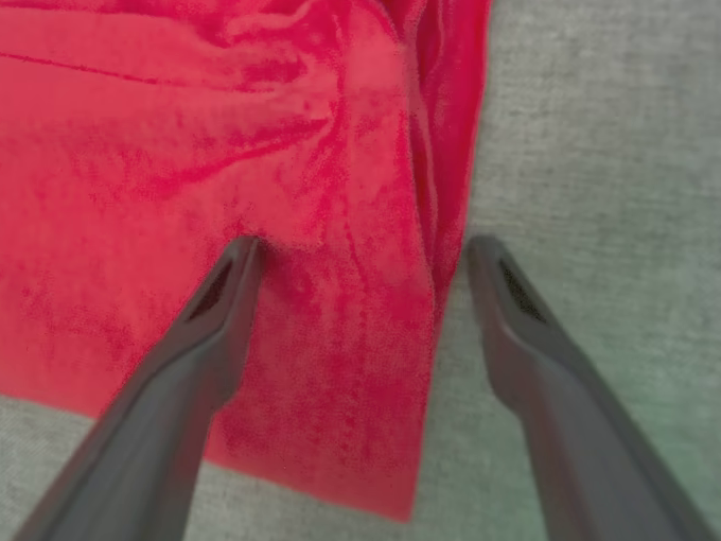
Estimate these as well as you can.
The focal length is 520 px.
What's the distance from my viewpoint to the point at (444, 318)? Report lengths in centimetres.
About 10 centimetres.
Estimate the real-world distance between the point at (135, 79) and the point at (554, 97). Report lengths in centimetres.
About 9 centimetres.
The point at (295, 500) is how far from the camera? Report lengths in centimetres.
About 11 centimetres.
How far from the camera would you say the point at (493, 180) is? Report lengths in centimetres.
About 10 centimetres.
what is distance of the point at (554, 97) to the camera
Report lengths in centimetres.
About 9 centimetres.
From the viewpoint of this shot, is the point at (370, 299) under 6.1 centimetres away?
No.
